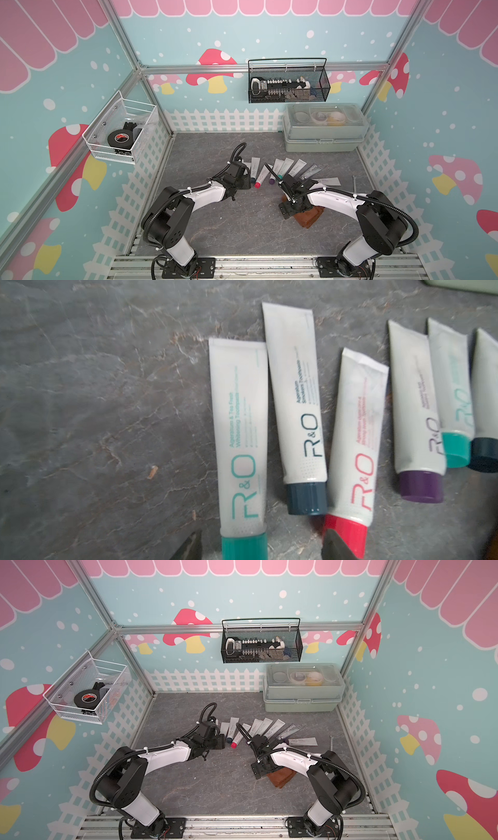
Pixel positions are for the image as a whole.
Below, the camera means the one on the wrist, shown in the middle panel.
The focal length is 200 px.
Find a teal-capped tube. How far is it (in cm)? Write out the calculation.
Location: (241, 445)
Edges: (217, 458), (267, 456)
Size in pixels = sqrt((267 - 217)^2 + (458 - 456)^2) = 50 px
True size: about 3.3 cm
Depth = focal length * true size / size in pixels = 200 * 3.3 / 50 = 13.2 cm
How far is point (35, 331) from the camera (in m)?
0.139
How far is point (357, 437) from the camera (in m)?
0.151
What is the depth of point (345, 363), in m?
0.183
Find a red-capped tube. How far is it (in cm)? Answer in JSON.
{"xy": [355, 451], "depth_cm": 14.6}
